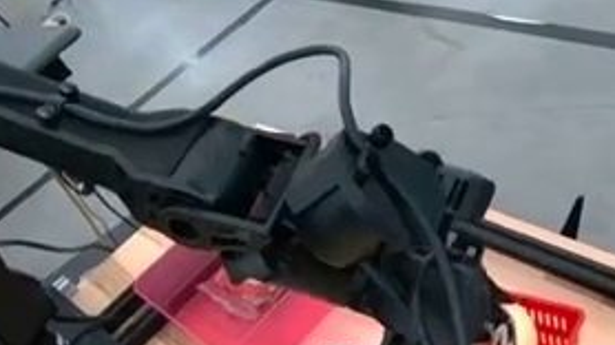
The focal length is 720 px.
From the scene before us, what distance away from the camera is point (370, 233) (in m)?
0.392

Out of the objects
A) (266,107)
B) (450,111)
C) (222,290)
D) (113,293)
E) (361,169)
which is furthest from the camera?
(266,107)

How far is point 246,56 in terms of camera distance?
3.352 metres

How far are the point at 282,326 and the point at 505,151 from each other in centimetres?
157.4

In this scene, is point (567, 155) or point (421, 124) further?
point (421, 124)

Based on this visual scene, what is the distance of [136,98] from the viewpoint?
3481mm

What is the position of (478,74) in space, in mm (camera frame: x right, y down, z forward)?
(599, -343, 2497)

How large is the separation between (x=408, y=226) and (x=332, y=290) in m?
0.083

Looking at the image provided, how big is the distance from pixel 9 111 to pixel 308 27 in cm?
293.1

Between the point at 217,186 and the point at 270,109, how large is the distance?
249.8 cm

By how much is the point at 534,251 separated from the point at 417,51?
7.182 ft

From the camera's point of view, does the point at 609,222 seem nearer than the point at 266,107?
Yes

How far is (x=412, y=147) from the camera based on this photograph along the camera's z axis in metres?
2.343

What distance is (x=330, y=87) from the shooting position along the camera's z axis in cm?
285.4

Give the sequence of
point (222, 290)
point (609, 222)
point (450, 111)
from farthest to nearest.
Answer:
point (450, 111)
point (609, 222)
point (222, 290)

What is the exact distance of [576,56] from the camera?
7.669 feet

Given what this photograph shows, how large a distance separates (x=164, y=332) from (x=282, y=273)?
1.360 ft

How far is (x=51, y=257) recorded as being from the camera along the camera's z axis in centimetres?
256.9

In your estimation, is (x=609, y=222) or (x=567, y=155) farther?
(x=567, y=155)

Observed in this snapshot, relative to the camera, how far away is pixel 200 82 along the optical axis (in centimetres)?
334.5

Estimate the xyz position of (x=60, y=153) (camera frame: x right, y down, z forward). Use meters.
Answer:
(-0.146, -0.010, 0.462)

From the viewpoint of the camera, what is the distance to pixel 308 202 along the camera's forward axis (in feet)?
1.340

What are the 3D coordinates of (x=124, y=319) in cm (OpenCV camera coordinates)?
(-20.6, 17.0, 84.6)
